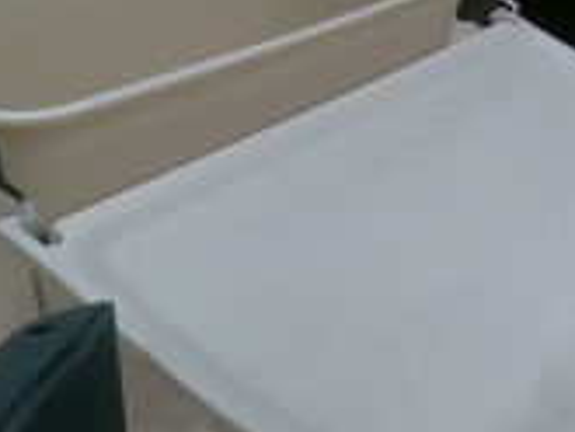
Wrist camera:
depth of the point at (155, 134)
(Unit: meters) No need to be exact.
0.14 meters
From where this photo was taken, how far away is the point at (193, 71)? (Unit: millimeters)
139 millimeters
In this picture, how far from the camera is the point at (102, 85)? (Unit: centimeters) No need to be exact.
21 centimeters
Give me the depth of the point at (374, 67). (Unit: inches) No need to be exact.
7 inches
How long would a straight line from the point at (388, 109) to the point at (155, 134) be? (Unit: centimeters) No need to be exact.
6 centimeters
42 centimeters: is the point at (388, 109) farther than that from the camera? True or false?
false
